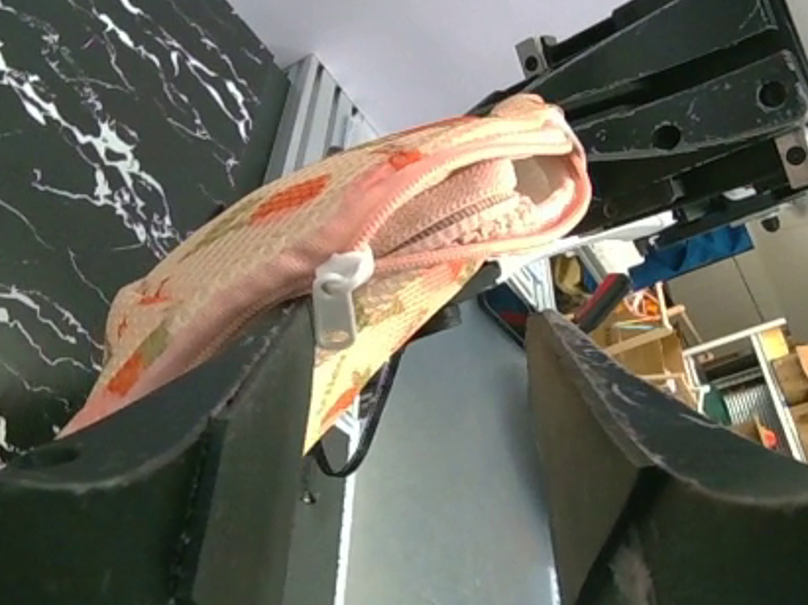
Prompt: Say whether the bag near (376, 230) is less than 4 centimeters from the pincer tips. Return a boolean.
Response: True

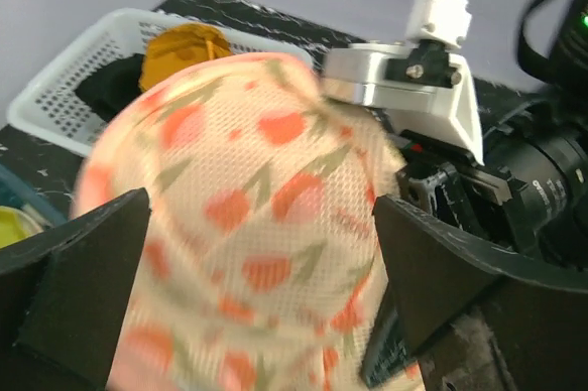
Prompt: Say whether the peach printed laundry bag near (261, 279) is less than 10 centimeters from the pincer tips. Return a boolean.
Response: True

